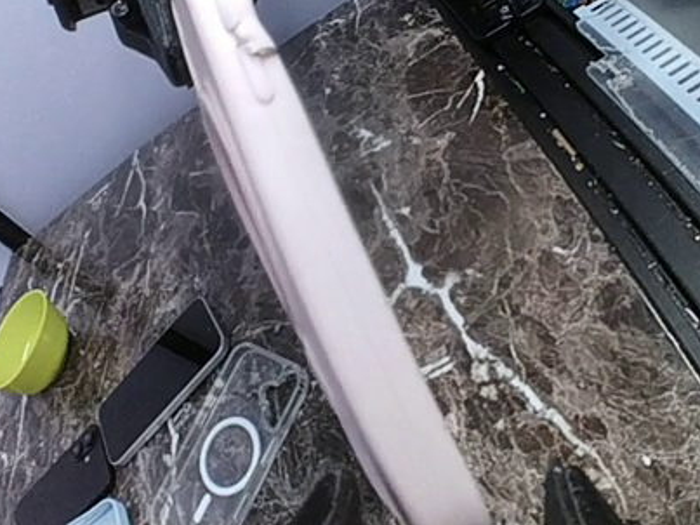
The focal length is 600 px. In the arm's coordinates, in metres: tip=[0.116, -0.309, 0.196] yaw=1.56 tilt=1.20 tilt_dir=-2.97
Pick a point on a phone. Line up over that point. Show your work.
Phone: pixel (193, 346)
Going straight down, the gripper lands at: (453, 495)
Error right in the image ≈ -0.295 m
Error up in the image ≈ 0.165 m
Image right, in the arm's axes = (cos(yaw), sin(yaw)) = (cos(1.56), sin(1.56)) = (0.011, 1.000)
Image up, in the arm's axes = (-sin(yaw), cos(yaw)) = (-1.000, 0.011)
Move = error right * image right + error up * image up = -0.295 * (0.011, 1.000) + 0.165 * (-1.000, 0.011) = (-0.168, -0.293) m
New position = tip + move = (0.116, -0.309) + (-0.168, -0.293) = (-0.052, -0.602) m
Distance to move = sqrt((-0.168)^2 + (-0.293)^2) = 0.338 m
Lined up to begin with (within 0.02 m)? 0.338 >= 0.02, so no
